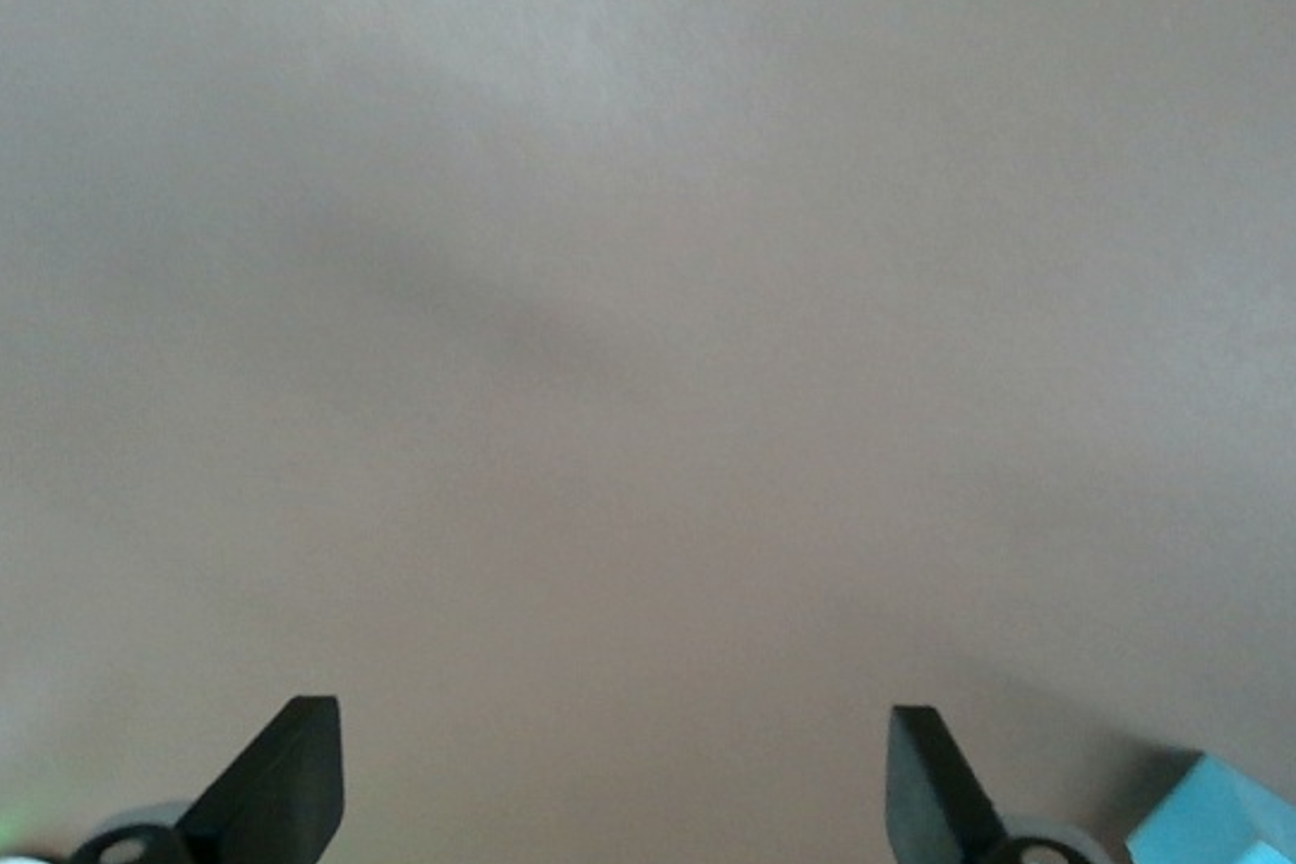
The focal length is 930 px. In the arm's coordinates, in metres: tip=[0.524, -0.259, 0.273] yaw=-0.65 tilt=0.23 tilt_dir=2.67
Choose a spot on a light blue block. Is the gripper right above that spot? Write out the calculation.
Light blue block: pixel (1242, 853)
Where the gripper would land: (785, 457)
Error right in the picture ≈ 0.185 m
Error up in the picture ≈ -0.146 m
Picture right, in the arm's axes = (cos(yaw), sin(yaw)) = (cos(-0.65), sin(-0.65)) = (0.796, -0.605)
Picture up, in the arm's axes = (-sin(yaw), cos(yaw)) = (0.605, 0.796)
Move = error right · picture right + error up · picture up = 0.185 · (0.796, -0.605) + (-0.146) · (0.605, 0.796) = (0.059, -0.228) m
New position = tip + move = (0.524, -0.259) + (0.059, -0.228) = (0.583, -0.487) m
Distance to move = √(0.059² + (-0.228)²) = 0.236 m
Lined up (within 0.02 m)? 0.236 ≥ 0.02, so no
